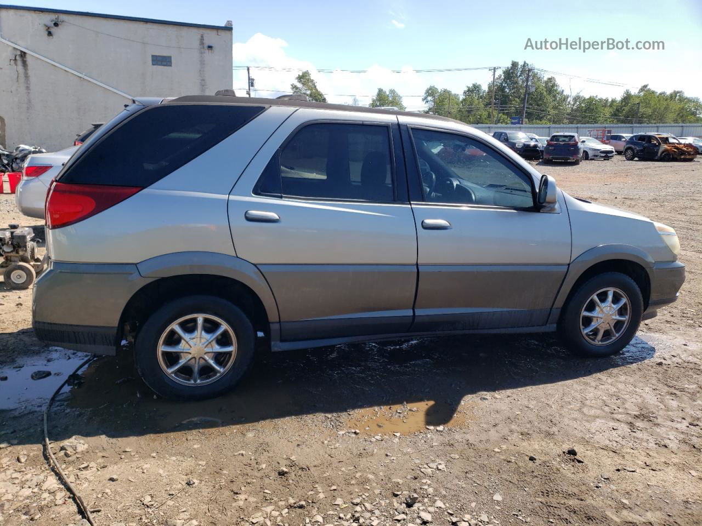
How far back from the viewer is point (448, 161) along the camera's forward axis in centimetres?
434

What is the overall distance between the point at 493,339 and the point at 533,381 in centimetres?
89

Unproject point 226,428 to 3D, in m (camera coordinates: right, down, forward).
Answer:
(-0.77, 1.03, 3.49)

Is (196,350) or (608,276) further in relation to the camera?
(608,276)

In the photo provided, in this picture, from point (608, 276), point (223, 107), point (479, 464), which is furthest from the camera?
point (608, 276)

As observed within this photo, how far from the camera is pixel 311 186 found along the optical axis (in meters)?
3.85

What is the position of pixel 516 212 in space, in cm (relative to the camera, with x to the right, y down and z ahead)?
(125, -38, 427)

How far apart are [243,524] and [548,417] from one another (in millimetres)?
2144

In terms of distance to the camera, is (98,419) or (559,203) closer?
(98,419)

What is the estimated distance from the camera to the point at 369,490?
2.92 meters

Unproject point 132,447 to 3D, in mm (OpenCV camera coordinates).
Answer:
(-1259, 1066, 3246)

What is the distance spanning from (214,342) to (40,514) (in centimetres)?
136

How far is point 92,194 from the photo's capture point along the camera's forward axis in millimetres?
3426

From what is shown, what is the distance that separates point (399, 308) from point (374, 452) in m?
1.12

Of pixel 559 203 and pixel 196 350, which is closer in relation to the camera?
pixel 196 350

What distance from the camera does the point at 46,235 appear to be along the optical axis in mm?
3580

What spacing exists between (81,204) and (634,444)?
3.68 m

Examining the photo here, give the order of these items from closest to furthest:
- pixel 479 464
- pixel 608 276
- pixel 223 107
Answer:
pixel 479 464 → pixel 223 107 → pixel 608 276

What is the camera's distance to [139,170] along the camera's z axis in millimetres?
3533

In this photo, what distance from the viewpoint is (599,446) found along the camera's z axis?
135 inches

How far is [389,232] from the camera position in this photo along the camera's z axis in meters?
3.89

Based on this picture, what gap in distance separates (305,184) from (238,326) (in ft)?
3.46

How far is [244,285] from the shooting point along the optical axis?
3785 mm
